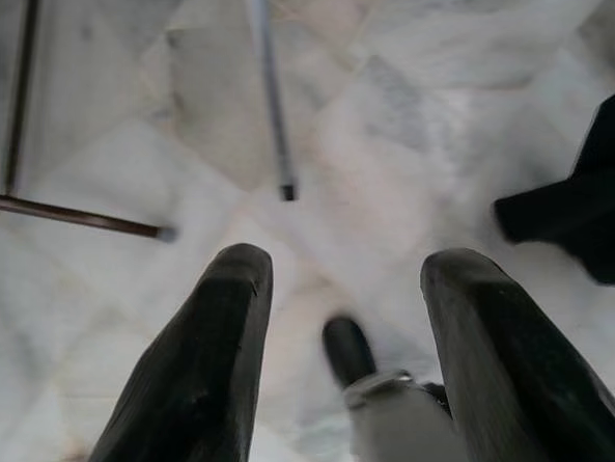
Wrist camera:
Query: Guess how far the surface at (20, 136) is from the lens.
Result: 66.1 centimetres.
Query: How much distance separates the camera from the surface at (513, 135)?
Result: 72.6 centimetres.
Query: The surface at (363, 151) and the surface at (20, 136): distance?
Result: 54.0 centimetres.
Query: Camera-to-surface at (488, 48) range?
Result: 77.5 centimetres.
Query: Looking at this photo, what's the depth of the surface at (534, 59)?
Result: 79.1 centimetres.
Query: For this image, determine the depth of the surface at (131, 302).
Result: 67.3 centimetres.
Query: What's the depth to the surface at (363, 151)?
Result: 69.2 centimetres.
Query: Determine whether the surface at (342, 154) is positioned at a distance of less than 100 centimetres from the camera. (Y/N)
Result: Y.
